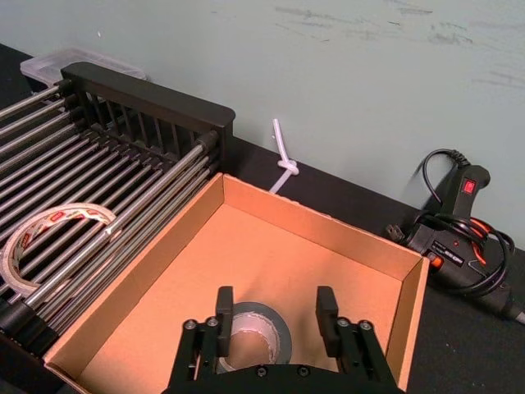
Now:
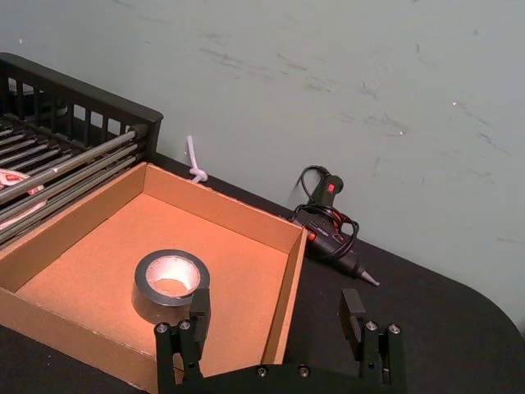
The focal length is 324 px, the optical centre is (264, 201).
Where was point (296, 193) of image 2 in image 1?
[414, 185]
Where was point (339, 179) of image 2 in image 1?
[483, 171]
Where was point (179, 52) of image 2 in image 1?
[250, 18]
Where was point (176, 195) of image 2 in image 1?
[260, 208]
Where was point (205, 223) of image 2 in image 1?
[295, 240]
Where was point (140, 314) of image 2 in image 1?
hidden
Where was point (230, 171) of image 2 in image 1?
[326, 159]
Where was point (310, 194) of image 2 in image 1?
[435, 187]
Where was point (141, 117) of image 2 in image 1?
[209, 123]
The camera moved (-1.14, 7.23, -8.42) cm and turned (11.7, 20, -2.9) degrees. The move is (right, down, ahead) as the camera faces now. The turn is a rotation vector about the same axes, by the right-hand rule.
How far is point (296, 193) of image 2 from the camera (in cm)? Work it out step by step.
In image 1: (414, 185)
Lens distortion: small
With the camera's turn undone = (414, 185) rotated by (-11.7, -20, 2.9) degrees = (291, 255)
Disparity in y = 255 - 193 = 62 px
Pixels from centre = 255 - 201 = 54 px
Depth = (focal length × move down - pixels from centre × move ahead) / disparity = (324 × 7.23 - 54 × (-8.42)) / 62 = (2342.52 - (-454.68)) / 62 = 2797.2 / 62 = 45.1 cm
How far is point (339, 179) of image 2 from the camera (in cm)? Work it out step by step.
In image 1: (483, 171)
Lens distortion: small
With the camera's turn undone = (483, 171) rotated by (-11.7, -20, 2.9) degrees = (345, 244)
Disparity in y = 244 - 179 = 65 px
Pixels from centre = 244 - 201 = 43 px
Depth = (focal length × move down - pixels from centre × move ahead) / disparity = (324 × 7.23 - 43 × (-8.42)) / 65 = (2342.52 - (-362.06)) / 65 = 2704.58 / 65 = 41.6 cm
